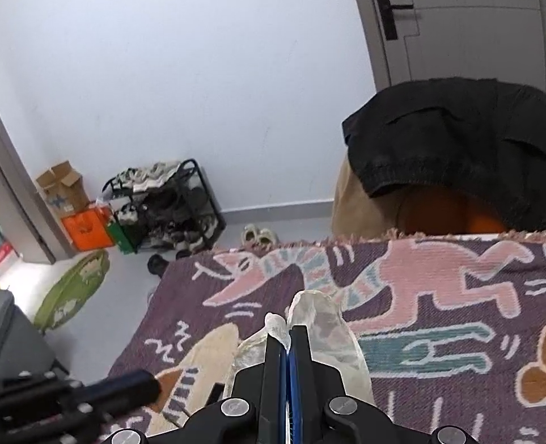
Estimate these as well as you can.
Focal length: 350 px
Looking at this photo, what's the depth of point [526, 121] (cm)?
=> 47.1 centimetres
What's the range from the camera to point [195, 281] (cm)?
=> 54.3 centimetres
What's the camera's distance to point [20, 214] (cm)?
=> 234.5 centimetres
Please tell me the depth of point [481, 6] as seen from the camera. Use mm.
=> 1103 millimetres
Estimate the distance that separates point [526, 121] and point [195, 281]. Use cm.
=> 62.7 centimetres
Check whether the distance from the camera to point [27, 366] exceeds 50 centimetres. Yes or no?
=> Yes
